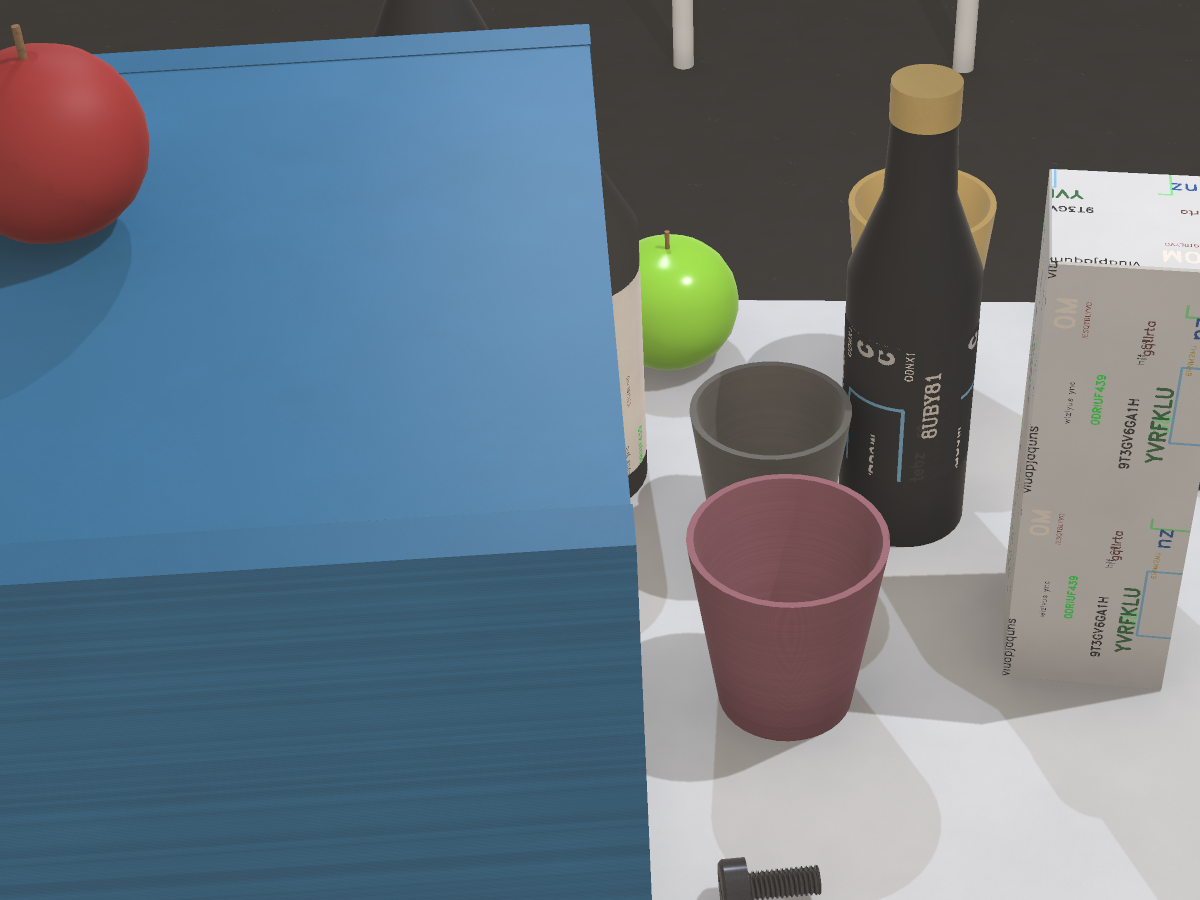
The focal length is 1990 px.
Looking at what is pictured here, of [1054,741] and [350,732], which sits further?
[1054,741]

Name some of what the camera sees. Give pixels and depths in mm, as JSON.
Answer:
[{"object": "cup", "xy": [790, 560], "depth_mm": 870}, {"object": "bolt", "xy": [765, 882], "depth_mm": 773}]

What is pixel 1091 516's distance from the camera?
0.813m

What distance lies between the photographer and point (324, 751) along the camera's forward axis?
524mm

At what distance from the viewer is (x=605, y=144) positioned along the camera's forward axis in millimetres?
2584

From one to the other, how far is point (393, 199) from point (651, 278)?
1.365ft

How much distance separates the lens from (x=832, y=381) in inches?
36.05

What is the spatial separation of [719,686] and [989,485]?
20.5 cm

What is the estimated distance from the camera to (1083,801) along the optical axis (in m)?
0.819

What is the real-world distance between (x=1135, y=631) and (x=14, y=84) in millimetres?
516

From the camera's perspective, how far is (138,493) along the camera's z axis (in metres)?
0.510

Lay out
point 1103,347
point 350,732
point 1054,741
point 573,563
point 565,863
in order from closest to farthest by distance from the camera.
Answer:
1. point 573,563
2. point 350,732
3. point 565,863
4. point 1103,347
5. point 1054,741

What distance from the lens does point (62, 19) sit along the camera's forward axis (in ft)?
9.658

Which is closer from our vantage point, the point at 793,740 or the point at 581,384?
the point at 581,384

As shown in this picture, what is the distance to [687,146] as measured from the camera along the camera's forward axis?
8.433 feet

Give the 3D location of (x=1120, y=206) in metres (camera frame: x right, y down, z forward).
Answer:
(0.201, -0.094, 0.770)

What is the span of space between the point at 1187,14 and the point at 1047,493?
218.2 cm

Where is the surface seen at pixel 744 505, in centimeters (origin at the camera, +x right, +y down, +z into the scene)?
(6.2, 2.4, 85.3)
